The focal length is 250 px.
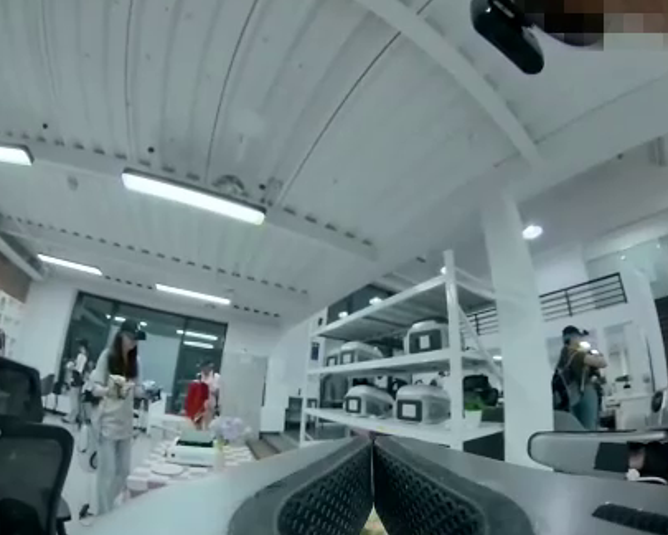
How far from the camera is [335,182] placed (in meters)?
2.231

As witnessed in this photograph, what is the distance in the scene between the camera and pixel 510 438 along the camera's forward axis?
0.979 m

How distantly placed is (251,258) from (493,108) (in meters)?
3.215

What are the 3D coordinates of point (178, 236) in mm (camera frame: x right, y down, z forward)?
(-2034, -451, 3130)

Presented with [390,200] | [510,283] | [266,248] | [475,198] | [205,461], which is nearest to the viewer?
[205,461]

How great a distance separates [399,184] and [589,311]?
21.339ft

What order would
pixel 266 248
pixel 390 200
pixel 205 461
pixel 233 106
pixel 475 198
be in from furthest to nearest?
pixel 266 248, pixel 390 200, pixel 475 198, pixel 233 106, pixel 205 461

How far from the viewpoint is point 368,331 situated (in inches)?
96.06

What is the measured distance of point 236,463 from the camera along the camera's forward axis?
1.126 meters

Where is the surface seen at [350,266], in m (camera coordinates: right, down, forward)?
(0.225, -0.015, 3.453)

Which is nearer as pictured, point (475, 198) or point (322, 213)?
point (475, 198)

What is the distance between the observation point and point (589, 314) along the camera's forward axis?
436.6cm

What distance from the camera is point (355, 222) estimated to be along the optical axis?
8.813 feet

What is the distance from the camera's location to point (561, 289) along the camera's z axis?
520.8cm

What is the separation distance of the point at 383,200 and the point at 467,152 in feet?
2.844

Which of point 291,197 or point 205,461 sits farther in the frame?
point 291,197

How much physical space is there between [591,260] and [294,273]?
7550 mm

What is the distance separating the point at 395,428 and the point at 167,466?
4.112ft

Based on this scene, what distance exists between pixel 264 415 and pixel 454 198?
5.010m

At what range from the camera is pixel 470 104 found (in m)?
1.411

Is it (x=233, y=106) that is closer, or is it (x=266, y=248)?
(x=233, y=106)

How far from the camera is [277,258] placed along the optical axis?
3.482 metres

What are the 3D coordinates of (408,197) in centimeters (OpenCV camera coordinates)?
(67.6, -67.1, 227.7)
